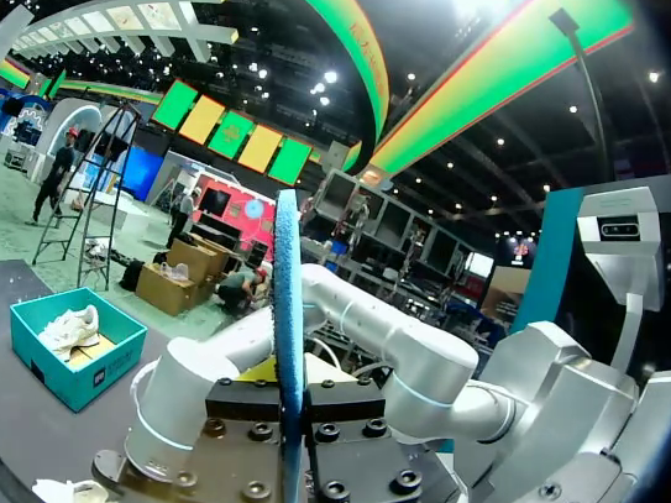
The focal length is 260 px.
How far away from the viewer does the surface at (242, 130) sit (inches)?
around 247.1 inches
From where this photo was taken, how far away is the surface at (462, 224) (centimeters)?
around 714.2 centimeters
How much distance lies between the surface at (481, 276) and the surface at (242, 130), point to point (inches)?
around 300.2 inches
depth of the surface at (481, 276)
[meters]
around 6.427 meters
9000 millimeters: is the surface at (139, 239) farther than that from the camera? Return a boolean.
false
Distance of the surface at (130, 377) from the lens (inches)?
around 21.2 inches
